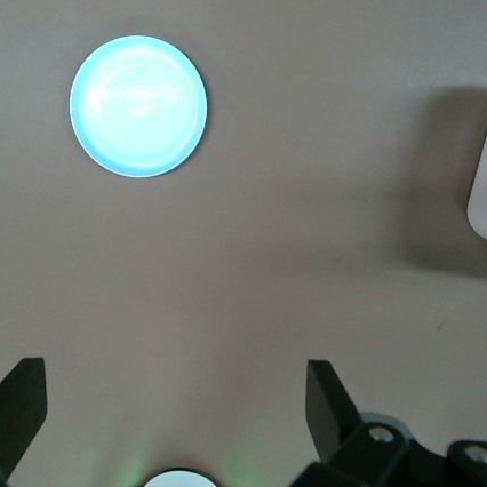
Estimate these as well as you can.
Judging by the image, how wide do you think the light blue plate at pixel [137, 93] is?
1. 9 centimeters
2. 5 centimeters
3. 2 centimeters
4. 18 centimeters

4. 18 centimeters

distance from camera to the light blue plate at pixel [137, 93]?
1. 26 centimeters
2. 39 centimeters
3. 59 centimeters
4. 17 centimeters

3. 59 centimeters

